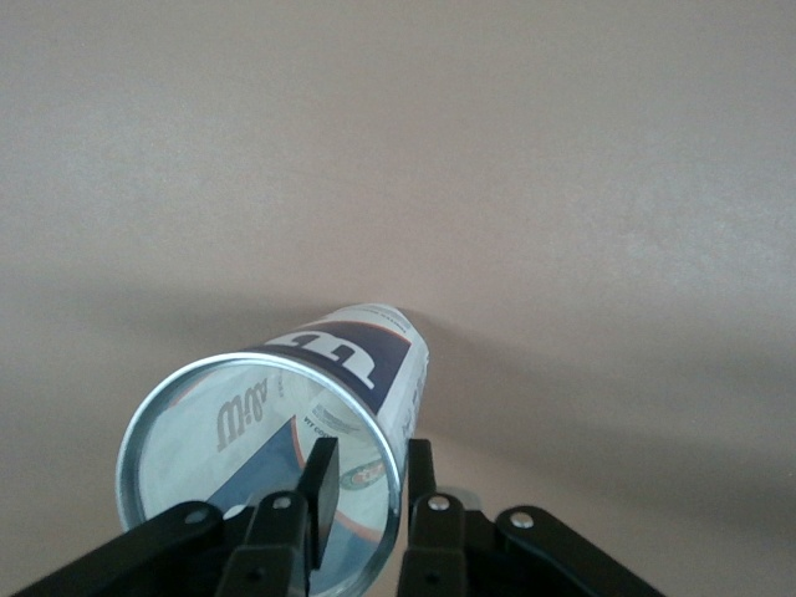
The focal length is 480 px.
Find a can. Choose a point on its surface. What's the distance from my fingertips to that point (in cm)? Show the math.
Where the fingertips would meet: pixel (371, 486), depth ≈ 16.4 cm
Can: pixel (225, 432), depth ≈ 17.8 cm
Ahead = object depth - fingertip depth = 17.8 - 16.4 = 1.4 cm
Right of the fingertips ≈ -5.5 cm
Down from the fingertips ≈ -1.5 cm
Distance = sqrt(ahead^2 + right^2 + down^2) = sqrt(1.4^2 + (-5.5)^2 + (-1.5)^2) = 5.9 cm
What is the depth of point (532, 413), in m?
0.323
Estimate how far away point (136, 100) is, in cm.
32.9
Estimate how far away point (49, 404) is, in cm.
35.2
